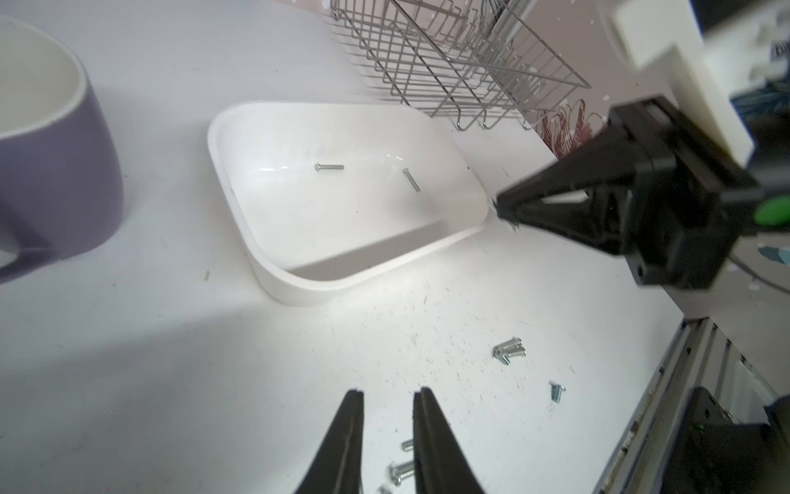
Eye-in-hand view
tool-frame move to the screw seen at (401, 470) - right: 0.8 cm / down: 13.7 cm / forward: 4.4 cm
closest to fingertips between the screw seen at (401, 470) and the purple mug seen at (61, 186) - the screw
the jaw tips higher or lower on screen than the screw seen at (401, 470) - higher
